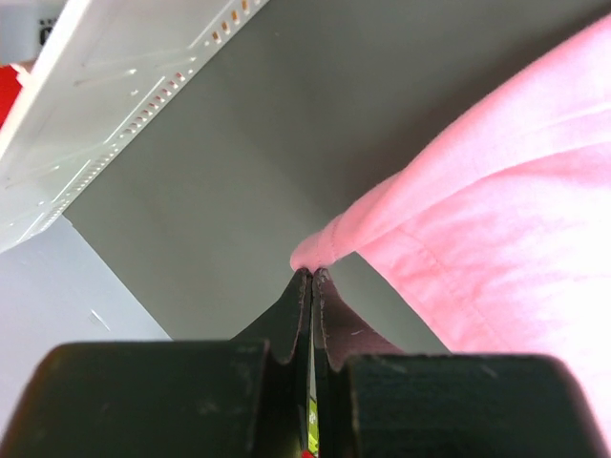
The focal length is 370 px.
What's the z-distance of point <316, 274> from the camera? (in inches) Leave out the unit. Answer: 5.4
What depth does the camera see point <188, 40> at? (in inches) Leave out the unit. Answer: 5.6
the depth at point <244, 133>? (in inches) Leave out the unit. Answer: 7.6
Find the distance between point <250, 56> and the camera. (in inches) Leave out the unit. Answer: 6.7
